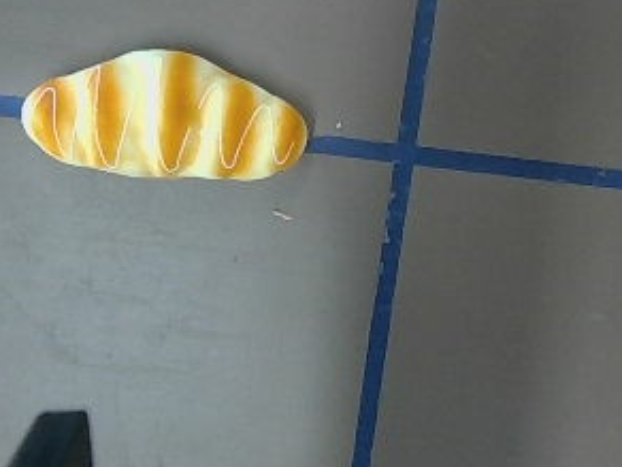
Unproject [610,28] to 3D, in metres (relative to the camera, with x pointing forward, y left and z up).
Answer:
(0.490, -0.149, 0.102)

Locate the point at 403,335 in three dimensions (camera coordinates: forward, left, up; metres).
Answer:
(0.523, -0.048, -0.053)

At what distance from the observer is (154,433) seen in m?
0.54

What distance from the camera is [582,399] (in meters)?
0.53

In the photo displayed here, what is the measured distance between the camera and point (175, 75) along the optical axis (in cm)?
46.6

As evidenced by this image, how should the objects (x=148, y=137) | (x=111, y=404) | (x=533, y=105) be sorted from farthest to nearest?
(x=111, y=404) → (x=533, y=105) → (x=148, y=137)

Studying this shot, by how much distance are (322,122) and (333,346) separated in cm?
11.7

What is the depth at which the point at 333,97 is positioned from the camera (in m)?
0.50

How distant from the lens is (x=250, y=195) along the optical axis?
50.8 cm

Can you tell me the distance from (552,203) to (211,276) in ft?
0.59

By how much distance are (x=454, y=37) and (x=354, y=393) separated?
0.19m

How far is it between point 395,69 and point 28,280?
21.7 centimetres

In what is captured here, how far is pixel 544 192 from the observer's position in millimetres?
507

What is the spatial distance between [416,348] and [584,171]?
0.13 meters

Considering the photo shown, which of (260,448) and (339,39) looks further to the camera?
(260,448)

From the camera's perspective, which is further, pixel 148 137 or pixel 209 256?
pixel 209 256

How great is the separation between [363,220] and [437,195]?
0.04m

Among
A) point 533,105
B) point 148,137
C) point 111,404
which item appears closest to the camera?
point 148,137

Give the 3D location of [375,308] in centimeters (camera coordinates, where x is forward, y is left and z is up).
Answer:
(52.0, -3.4, -3.9)

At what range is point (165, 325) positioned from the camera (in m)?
0.52

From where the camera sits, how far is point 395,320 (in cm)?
52.1

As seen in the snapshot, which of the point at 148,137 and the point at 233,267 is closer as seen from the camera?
the point at 148,137

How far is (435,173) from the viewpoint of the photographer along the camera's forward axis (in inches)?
19.90
